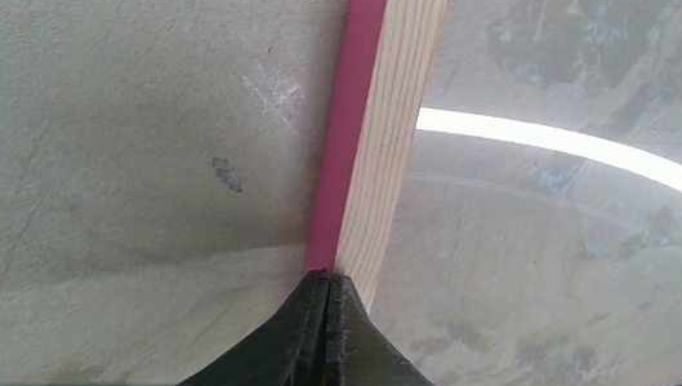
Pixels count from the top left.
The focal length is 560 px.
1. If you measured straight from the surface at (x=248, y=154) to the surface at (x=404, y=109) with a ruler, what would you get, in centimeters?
4.1 centimeters
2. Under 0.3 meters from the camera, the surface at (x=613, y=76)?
yep
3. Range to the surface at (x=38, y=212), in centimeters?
13.0 centimeters
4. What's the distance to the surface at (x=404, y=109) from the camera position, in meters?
0.132 meters
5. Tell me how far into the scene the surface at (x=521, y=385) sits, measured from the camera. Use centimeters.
25.1 centimeters
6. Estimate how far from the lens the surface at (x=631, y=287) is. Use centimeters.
24.1 centimeters
